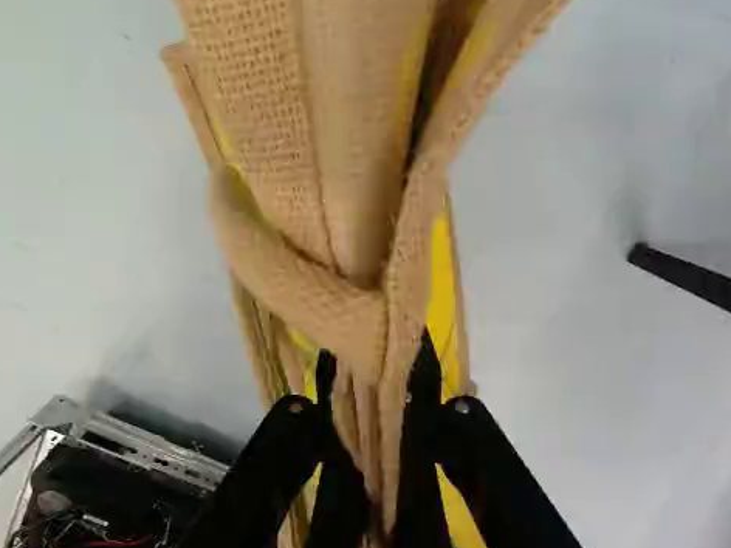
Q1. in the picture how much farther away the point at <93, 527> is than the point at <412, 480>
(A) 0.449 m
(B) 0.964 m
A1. A

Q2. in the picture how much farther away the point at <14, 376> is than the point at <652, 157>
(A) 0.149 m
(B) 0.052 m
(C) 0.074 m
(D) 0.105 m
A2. D

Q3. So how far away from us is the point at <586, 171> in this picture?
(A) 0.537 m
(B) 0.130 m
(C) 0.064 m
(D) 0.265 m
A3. A

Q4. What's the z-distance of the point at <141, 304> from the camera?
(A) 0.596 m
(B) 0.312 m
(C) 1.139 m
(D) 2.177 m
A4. A

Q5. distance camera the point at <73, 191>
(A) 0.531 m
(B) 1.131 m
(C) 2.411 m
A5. A

